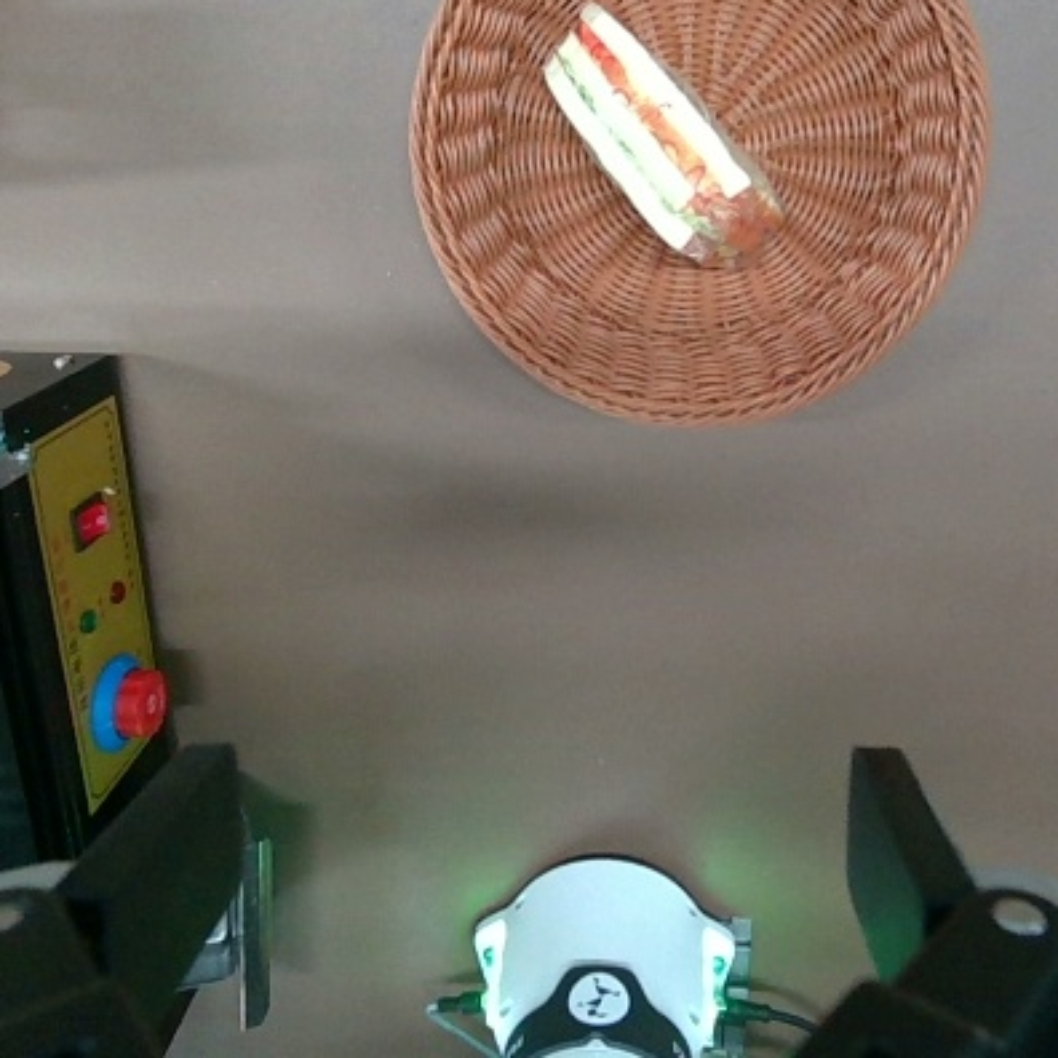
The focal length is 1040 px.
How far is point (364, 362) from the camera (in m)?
0.63
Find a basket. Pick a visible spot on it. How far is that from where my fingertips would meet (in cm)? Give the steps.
Where the fingertips would meet: pixel (552, 762), depth ≈ 16.3 cm
Basket: pixel (837, 284), depth ≈ 58.2 cm
Forward = object depth - fingertip depth = 58.2 - 16.3 = 41.9 cm
Right of the fingertips ≈ 12.9 cm
Down from the fingertips ≈ -13.4 cm
Straight-line distance = √(forward² + right² + down²) = √(41.9² + 12.9² + (-13.4)²) = 45.8 cm
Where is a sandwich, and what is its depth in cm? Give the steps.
Location: (655, 137)
Edges: (610, 178), (695, 104)
Span in the image = √((695 - 610)² + (178 - 104)²) = 113 px
Actual span ≈ 5.2 cm
Distance = focal length · actual span / span in the image = 1040 · 5.2 / 113 = 47.9 cm
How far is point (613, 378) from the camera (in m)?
0.58
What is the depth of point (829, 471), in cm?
64.0
